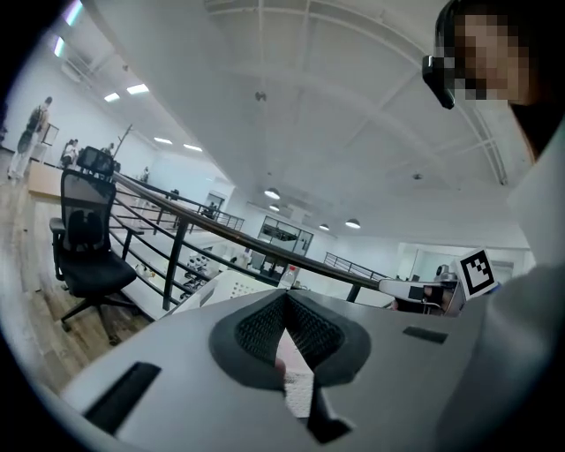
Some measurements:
Comparing the surface at <241, 249> with the surface at <402, 160>, the nearer to the camera is the surface at <402, 160>.
Looking at the surface at <246, 131> and the surface at <256, 173>, what sits nearer the lens is the surface at <246, 131>.
Looking at the surface at <200, 244> and the surface at <372, 154>, what sits nearer the lens is the surface at <372, 154>.
From the surface at <200, 244> to the surface at <204, 190> it is 2.53 m.
The surface at <204, 190> is at a depth of 4.99 m.
